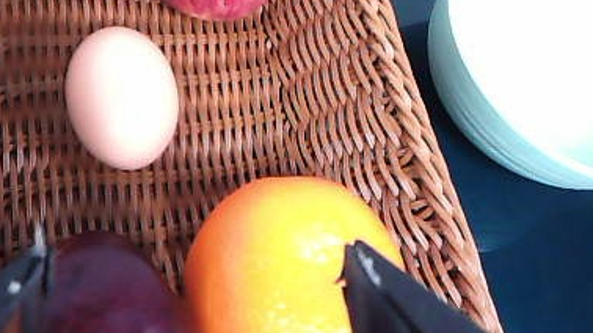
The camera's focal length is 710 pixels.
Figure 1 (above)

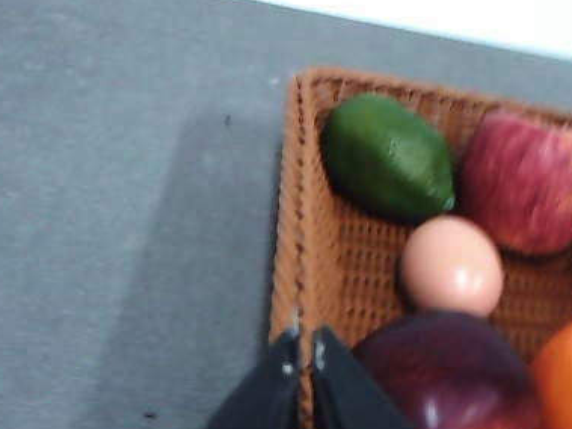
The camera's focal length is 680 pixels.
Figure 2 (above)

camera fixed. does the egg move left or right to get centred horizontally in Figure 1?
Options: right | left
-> right
